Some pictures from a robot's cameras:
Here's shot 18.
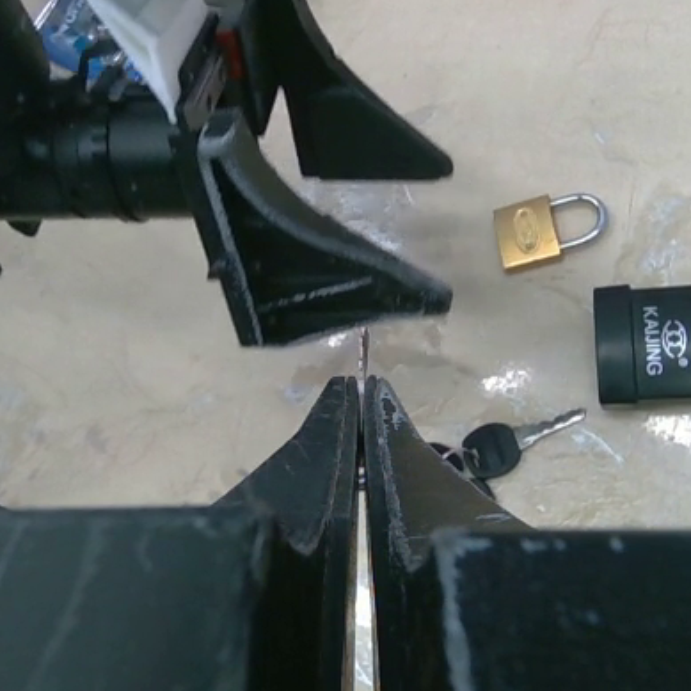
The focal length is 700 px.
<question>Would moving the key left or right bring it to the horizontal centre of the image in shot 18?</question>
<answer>left</answer>
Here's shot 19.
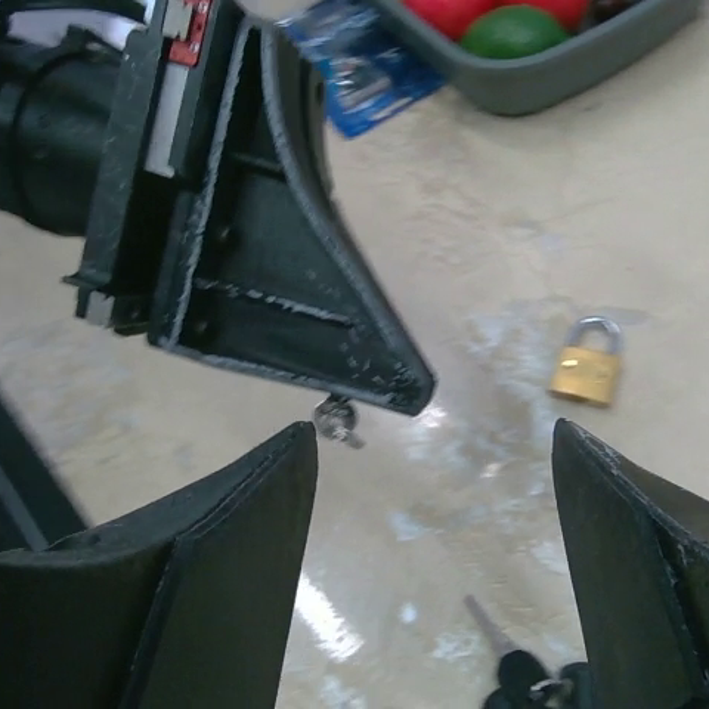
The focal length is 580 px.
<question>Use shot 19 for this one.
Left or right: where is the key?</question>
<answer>right</answer>
